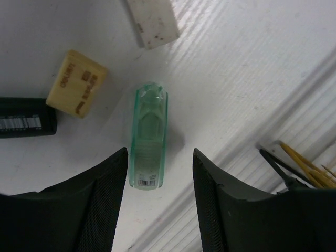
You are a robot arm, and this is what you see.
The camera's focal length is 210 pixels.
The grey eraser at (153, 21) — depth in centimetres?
About 10.6 centimeters.

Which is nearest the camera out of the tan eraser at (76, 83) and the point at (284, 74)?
The tan eraser at (76, 83) is the nearer one.

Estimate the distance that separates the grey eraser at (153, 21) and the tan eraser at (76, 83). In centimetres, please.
They're about 5.3 centimeters apart.

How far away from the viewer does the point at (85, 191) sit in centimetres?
Close to 7.3 centimeters.

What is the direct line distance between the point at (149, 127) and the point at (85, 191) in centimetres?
7.1 centimeters or so.

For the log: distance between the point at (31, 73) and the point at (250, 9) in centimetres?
Roughly 13.3 centimeters.

